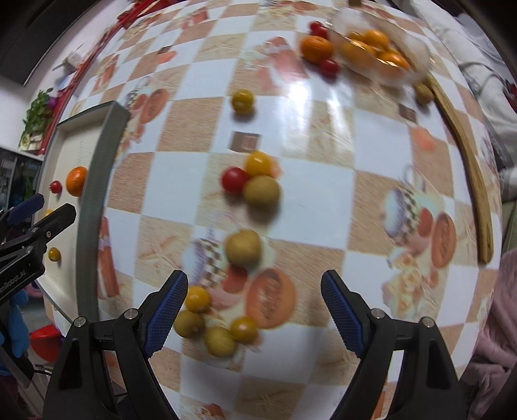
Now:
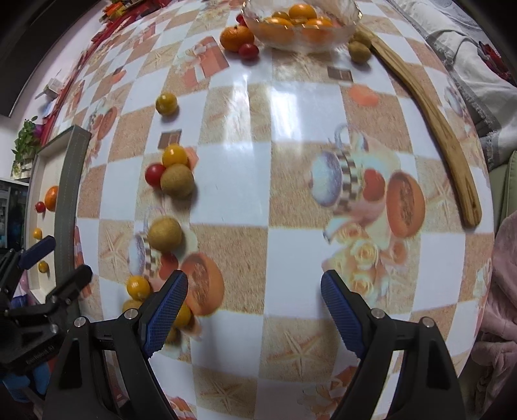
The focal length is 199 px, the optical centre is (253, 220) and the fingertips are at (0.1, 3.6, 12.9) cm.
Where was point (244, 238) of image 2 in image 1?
[322, 259]
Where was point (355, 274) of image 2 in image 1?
[403, 295]
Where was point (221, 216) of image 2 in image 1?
[303, 235]
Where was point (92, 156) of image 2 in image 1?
[132, 140]
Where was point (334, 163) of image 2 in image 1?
[401, 200]
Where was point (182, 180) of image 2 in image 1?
[275, 194]
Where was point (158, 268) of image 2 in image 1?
[222, 280]
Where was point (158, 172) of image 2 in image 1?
[240, 179]
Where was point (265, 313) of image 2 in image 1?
[329, 327]
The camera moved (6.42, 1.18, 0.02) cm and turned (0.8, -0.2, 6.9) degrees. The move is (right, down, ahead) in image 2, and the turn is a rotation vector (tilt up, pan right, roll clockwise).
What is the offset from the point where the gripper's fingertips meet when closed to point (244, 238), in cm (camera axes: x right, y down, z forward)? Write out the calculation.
Same point in image 1: (322, 259)
Lens distortion: small
With the camera's turn undone = (322, 259) rotated by (-0.8, 0.2, -6.9) degrees = (327, 253)
Shift in x = 327 - 244 = 83 px
Pixels from centre = 327 - 253 = 74 px
Depth = (focal length × move right - pixels from centre × move ahead) / shift = (199 × 6.42 - 74 × 0.02) / 83 = (1277.58 - 1.48) / 83 = 1276.1 / 83 = 15.4 cm
Right of the camera = (x - centre x) × depth / focal length = (244 - 253) × 15.4 / 199 = -0.7 cm
Down from the camera = (y - centre y) × depth / focal length = (238 - 220) × 15.4 / 199 = 1.4 cm
Offset = (right, down, depth) - fingertips = (-0.7, 1.4, 15.4) - (0.1, 3.6, 12.9) = (-0.8, -2.2, 2.5) cm
Between the fingers? no
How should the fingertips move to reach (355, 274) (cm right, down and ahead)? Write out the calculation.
Same point in image 1: (403, 295)
Lens distortion: too large to triangulate
Depth ≈ 12.7 cm
Right of the camera ≈ 7.4 cm
Down from the camera ≈ 3.9 cm
Offset = (right, down, depth) - fingertips = (7.4, 3.9, 12.7) - (0.1, 3.6, 12.9) = (7.3, 0.3, -0.2) cm
Between the fingers? no
